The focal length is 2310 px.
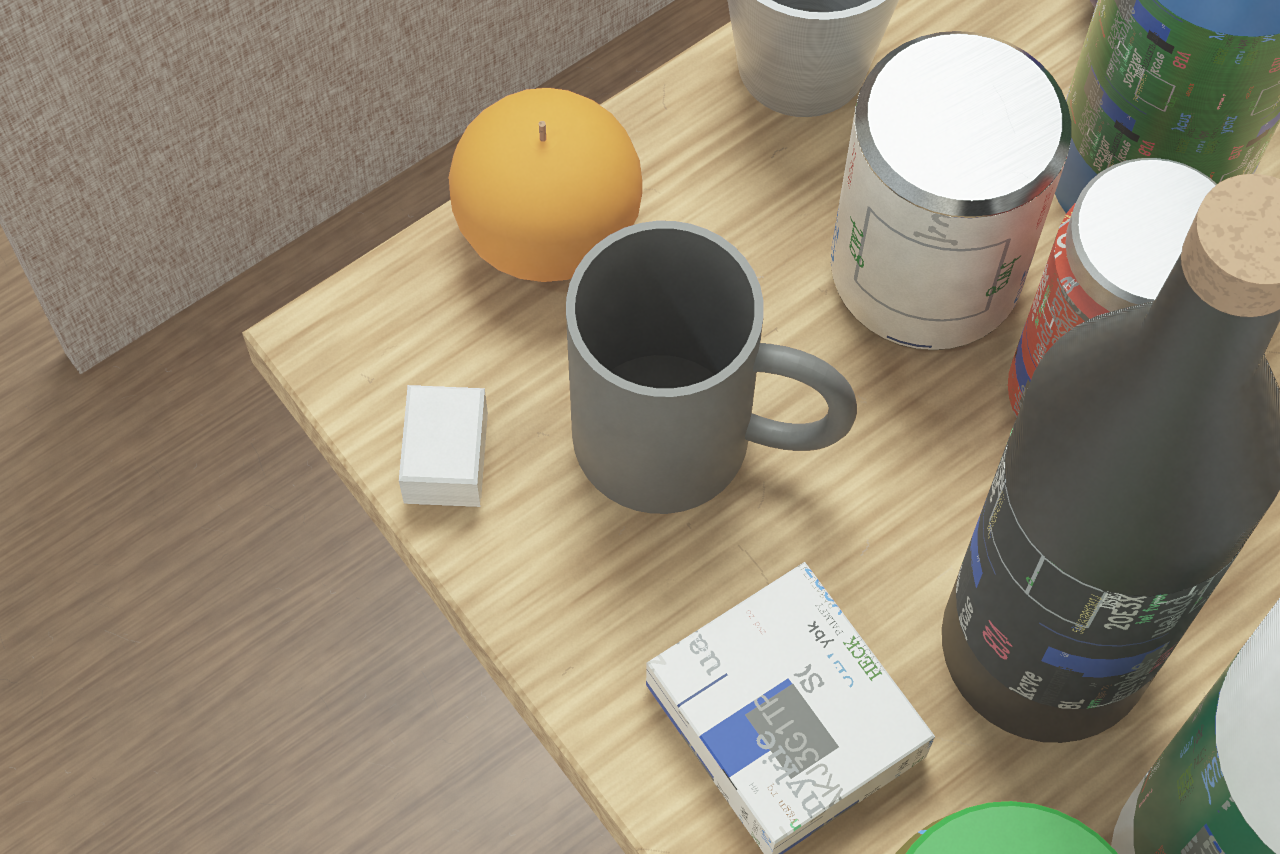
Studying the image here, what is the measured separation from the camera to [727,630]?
0.80 metres

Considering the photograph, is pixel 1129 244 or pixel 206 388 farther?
pixel 206 388

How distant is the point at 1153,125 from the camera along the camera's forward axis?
81.0 cm

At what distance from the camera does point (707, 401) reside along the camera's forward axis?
76.2 cm

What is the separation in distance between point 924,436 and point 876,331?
0.144ft

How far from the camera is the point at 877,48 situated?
0.89 meters

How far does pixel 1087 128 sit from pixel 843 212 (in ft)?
0.32

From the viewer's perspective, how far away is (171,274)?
1526 mm

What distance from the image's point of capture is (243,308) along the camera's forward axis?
1.57 metres

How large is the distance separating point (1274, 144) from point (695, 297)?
257mm

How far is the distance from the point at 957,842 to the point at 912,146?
0.781ft

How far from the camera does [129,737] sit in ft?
4.75

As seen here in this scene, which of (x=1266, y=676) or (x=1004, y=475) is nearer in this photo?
(x=1266, y=676)

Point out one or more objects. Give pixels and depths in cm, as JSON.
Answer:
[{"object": "box", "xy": [788, 710], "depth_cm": 78.5}, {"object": "mug", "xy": [676, 337], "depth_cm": 85.0}]

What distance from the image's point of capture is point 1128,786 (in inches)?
31.60

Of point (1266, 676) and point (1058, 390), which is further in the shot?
point (1058, 390)

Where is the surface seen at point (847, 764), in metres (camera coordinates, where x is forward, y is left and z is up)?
(0.778, -0.070, -0.114)

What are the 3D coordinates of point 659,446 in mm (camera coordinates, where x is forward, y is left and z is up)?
(788, -7, -7)
